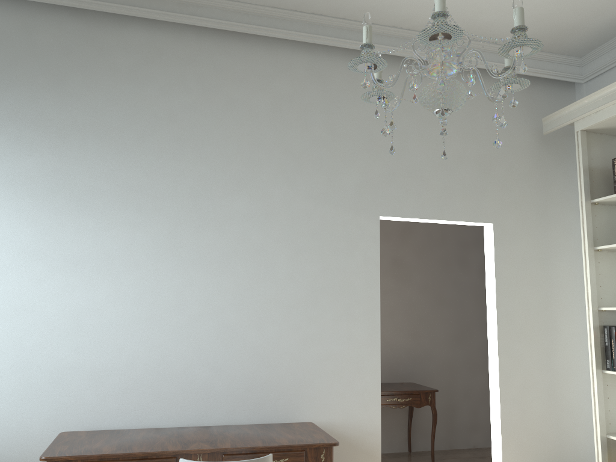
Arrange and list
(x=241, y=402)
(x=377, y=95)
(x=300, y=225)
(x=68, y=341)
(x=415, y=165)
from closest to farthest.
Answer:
(x=377, y=95), (x=68, y=341), (x=241, y=402), (x=300, y=225), (x=415, y=165)

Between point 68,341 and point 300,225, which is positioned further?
point 300,225

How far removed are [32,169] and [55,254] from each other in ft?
1.72

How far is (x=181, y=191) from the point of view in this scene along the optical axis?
338 centimetres

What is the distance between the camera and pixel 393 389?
4790 mm

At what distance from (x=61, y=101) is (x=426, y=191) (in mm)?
2488

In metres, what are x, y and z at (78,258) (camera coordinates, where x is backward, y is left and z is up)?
(-3.16, 1.36, -0.17)

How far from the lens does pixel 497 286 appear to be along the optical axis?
153 inches

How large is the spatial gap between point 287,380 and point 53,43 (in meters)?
2.56

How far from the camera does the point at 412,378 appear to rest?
17.5ft

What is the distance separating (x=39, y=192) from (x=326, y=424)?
2.27 meters

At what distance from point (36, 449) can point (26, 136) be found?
5.92 ft

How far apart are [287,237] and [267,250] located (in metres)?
0.16

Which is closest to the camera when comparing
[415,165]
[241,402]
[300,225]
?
[241,402]

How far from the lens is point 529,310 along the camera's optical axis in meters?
3.92

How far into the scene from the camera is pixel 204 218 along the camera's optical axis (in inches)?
134

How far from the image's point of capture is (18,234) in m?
3.10

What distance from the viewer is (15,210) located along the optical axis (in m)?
3.11

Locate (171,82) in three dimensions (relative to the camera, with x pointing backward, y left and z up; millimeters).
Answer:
(-3465, 885, 967)

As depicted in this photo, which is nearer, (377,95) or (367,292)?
(377,95)

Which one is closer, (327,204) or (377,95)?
(377,95)

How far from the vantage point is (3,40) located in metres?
3.23

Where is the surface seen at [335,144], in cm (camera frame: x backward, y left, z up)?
(-371, -19, 60)
